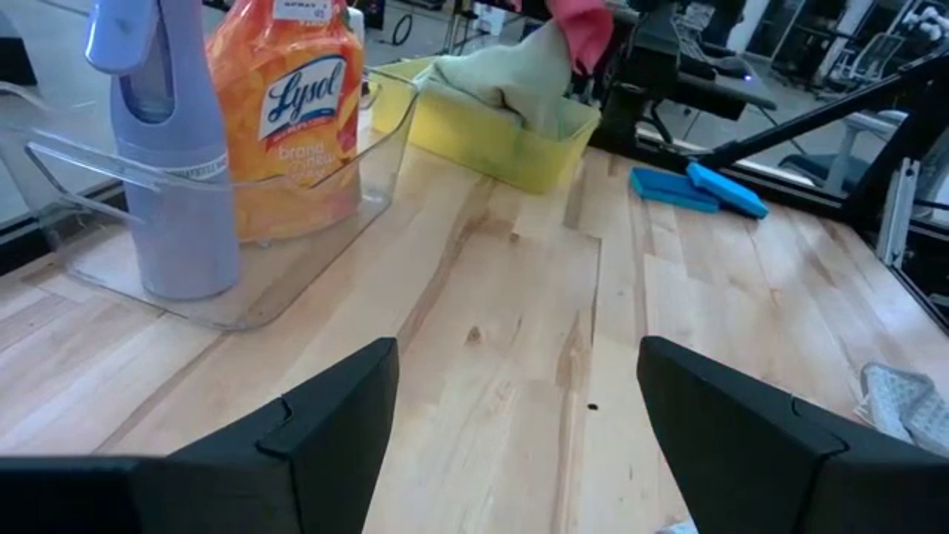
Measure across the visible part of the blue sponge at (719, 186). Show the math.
Real span ~ 11.5 cm
Edges: (686, 169), (767, 212)
Span in pixels = sqrt((767 - 686)**2 + (212 - 169)**2) = 92 px
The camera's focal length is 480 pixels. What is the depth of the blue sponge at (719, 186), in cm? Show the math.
Distance from the camera = focal length * real span / span in pixels = 480 * 11.5 / 92 = 60.0 cm
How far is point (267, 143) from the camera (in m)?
0.32
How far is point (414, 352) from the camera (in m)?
0.31
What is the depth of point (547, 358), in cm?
33.0
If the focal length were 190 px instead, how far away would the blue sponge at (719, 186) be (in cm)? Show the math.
Distance from the camera = focal length * real span / span in pixels = 190 * 11.5 / 92 = 23.8 cm
